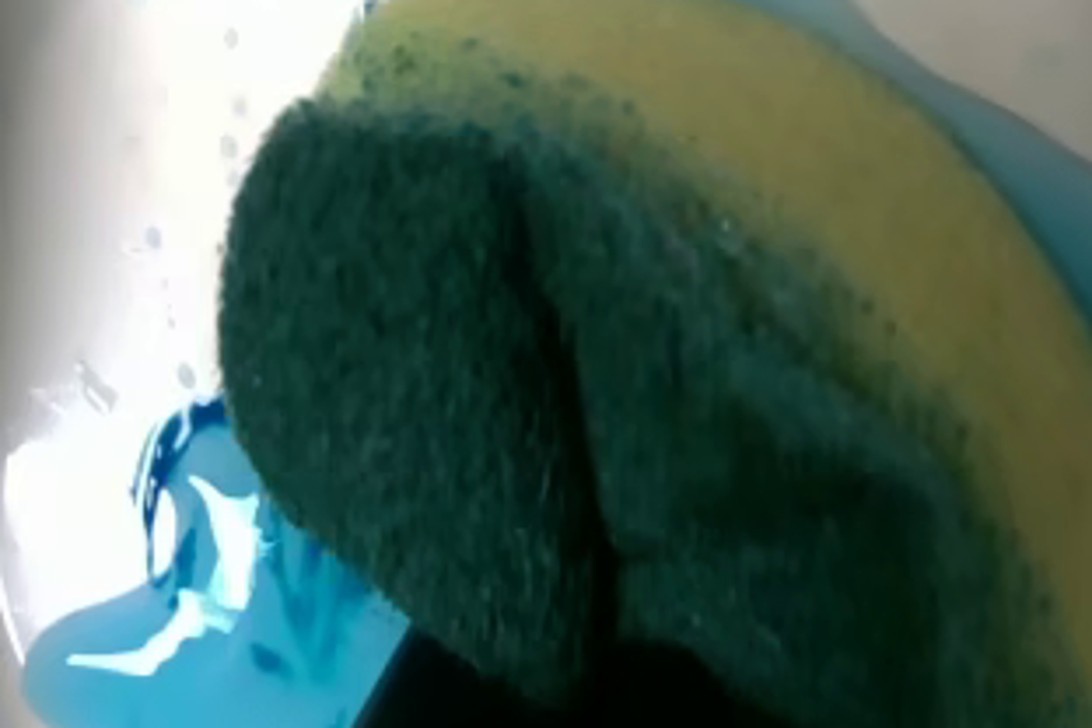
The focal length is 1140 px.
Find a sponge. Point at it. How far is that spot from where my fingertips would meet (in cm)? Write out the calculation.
Where the fingertips would meet: pixel (550, 611), depth ~ 9.5 cm
Sponge: pixel (673, 386), depth ~ 7.6 cm
Forward = object depth - fingertip depth = 7.6 - 9.5 = -1.9 cm
Right of the fingertips ~ 0.8 cm
Down from the fingertips ~ -2.2 cm
Distance = sqrt(forward**2 + right**2 + down**2) = sqrt((-1.9)**2 + 0.8**2 + (-2.2)**2) = 3.0 cm
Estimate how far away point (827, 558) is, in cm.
7.6
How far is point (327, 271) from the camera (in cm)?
8.3
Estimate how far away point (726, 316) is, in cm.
7.6
